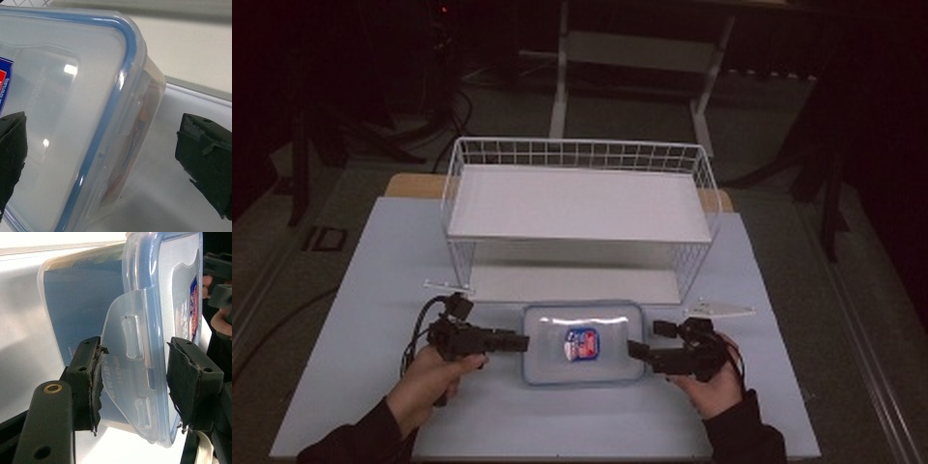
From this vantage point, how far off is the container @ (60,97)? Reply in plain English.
From the lens, the container @ (60,97) is about 0.122 m away.

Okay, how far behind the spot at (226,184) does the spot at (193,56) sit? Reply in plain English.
With the spot at (226,184) set to zero depth, the spot at (193,56) sits at 0.130 m.

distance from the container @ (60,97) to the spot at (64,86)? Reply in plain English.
The segment joining the container @ (60,97) and the spot at (64,86) has a length of 0.007 m.

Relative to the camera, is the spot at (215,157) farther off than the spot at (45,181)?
No

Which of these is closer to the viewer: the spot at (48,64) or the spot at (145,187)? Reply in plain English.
For the spot at (48,64) versus the spot at (145,187), closer to the camera is the spot at (48,64).

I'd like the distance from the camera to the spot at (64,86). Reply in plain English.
Measured from the camera, the spot at (64,86) is 0.122 m away.

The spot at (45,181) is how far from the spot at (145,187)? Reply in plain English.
The straight-line distance between the spot at (145,187) and the spot at (45,181) is 0.076 m.

